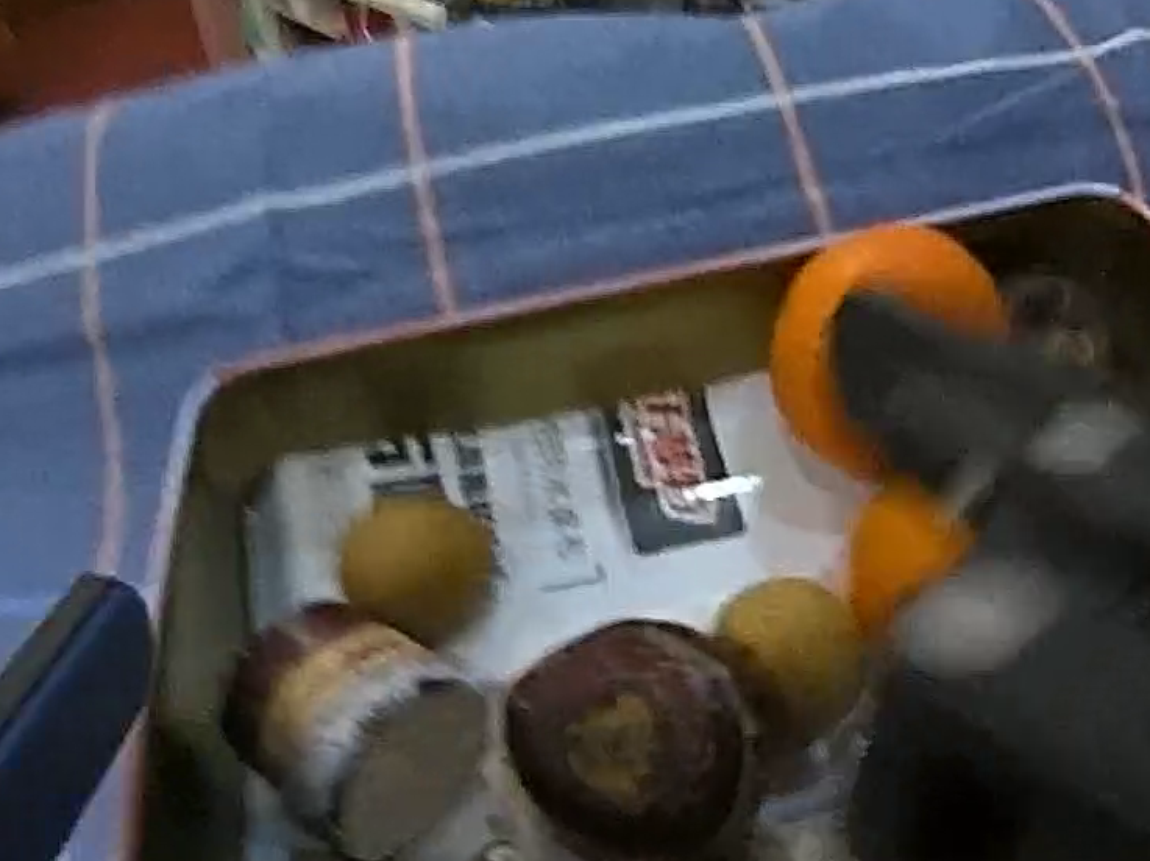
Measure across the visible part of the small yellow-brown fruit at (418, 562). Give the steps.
True span ≈ 2.9 cm
Endpoints: (348, 527), (490, 598)
Apparent span = √((490 - 348)² + (598 - 527)²) = 159 px
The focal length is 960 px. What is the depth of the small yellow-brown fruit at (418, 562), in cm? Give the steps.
Depth = focal length × true span / apparent span = 960 × 2.9 / 159 = 17.5 cm
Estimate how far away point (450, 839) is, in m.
0.142
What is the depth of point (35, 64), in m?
3.223
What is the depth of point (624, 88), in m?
0.229
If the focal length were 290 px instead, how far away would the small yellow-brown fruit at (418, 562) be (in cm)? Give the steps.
Depth = focal length × true span / apparent span = 290 × 2.9 / 159 = 5.3 cm
